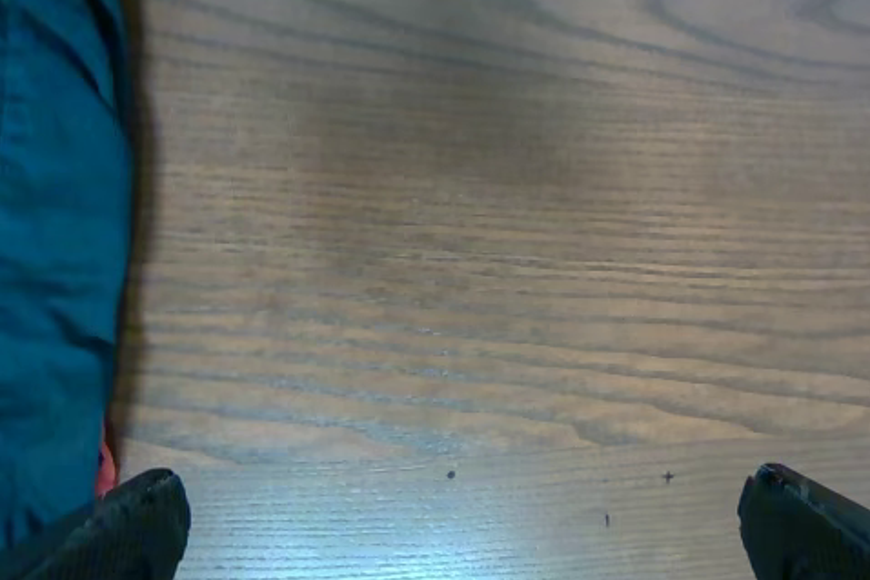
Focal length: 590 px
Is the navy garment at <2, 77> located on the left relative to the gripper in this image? Yes.
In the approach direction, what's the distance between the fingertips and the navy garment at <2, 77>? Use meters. 0.17 m.
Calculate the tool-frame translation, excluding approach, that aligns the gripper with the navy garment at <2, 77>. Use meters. Left 0.18 m and up 0.05 m.
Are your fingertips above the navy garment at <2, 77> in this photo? No.
